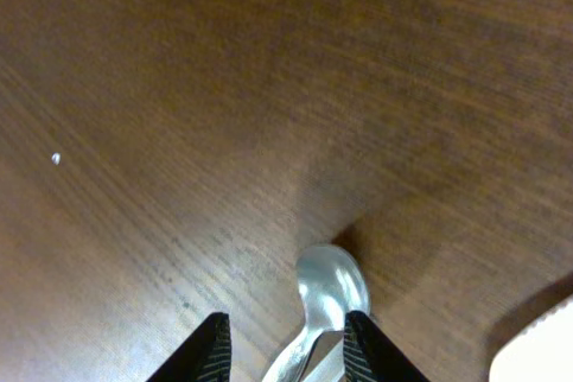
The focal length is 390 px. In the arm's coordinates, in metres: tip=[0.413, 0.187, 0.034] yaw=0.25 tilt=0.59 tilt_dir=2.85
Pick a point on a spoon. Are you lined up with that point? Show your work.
Spoon: at (332, 290)
Going straight down, the gripper lands at: (337, 287)
Offset right in the picture ≈ -0.001 m
Offset up in the picture ≈ -0.002 m
Picture right, in the arm's axes = (cos(yaw), sin(yaw)) = (cos(0.25), sin(0.25)) = (0.969, 0.247)
Picture up, in the arm's axes = (-sin(yaw), cos(yaw)) = (-0.247, 0.969)
Move = offset right · picture right + offset up · picture up = -0.001 · (0.969, 0.247) + (-0.002) · (-0.247, 0.969) = (0.000, -0.002) m
New position = tip + move = (0.413, 0.187) + (0.000, -0.002) = (0.413, 0.185) m
Length of the move = √(0.000² + (-0.002)²) = 0.002 m
Lined up (within 0.02 m)? 0.002 < 0.02, so yes
